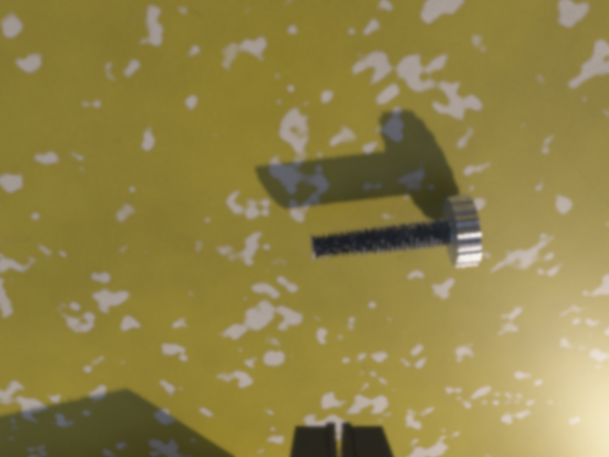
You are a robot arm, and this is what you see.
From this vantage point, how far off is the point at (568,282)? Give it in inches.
8.2
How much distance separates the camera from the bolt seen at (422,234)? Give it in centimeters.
18.4
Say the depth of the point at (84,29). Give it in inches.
6.4
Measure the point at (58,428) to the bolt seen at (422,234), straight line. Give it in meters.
0.141
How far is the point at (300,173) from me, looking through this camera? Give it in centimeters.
18.6
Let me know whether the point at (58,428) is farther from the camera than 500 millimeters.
nope
